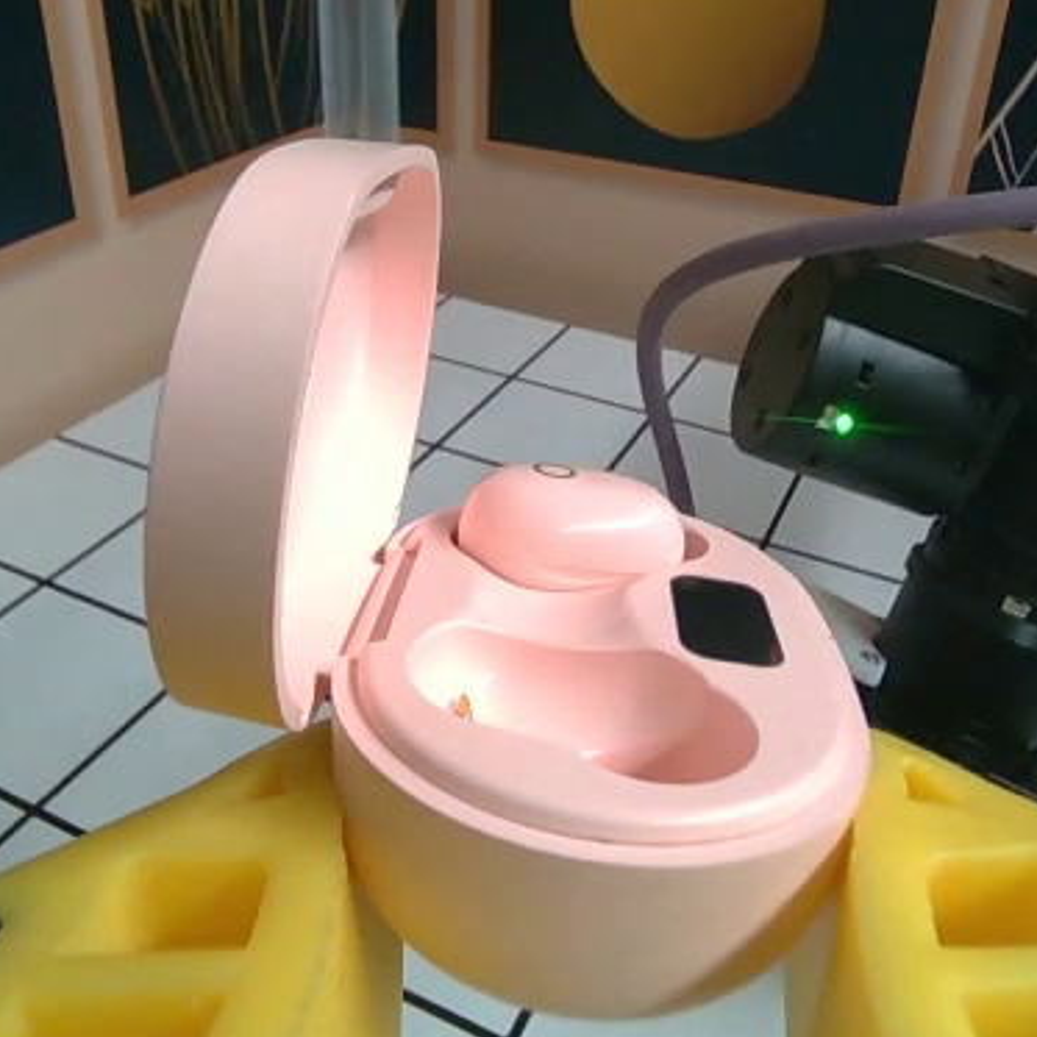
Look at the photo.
[request] How wide must the gripper open to fit around the seated pink earbud?
[reply] 1.1 cm
[request] Report the longest visible dimension of the seated pink earbud.
[reply] 2.1 cm
[request] In this picture, how far from the camera is the seated pink earbud?
[reply] 9.8 cm
